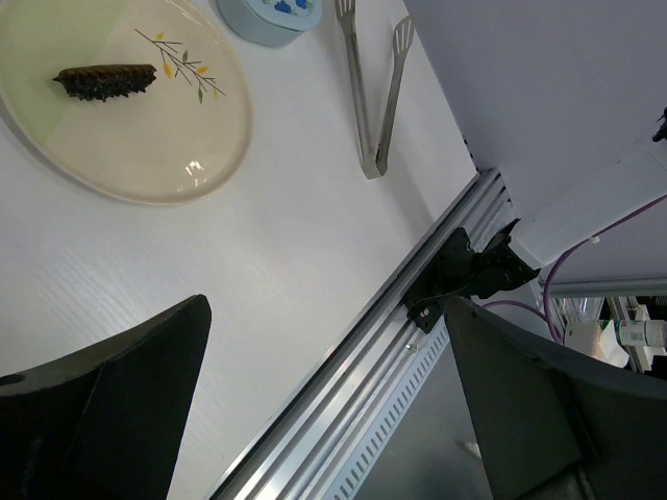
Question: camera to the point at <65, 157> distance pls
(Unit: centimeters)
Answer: 30.7 cm.

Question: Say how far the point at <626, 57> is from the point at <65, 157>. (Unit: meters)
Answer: 0.737 m.

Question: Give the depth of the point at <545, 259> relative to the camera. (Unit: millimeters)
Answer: 484 mm.

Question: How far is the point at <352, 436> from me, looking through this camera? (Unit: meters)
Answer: 0.477 m.

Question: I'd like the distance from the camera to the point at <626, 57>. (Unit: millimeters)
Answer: 598 mm.

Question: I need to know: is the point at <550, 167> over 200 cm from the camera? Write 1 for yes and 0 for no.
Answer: 0

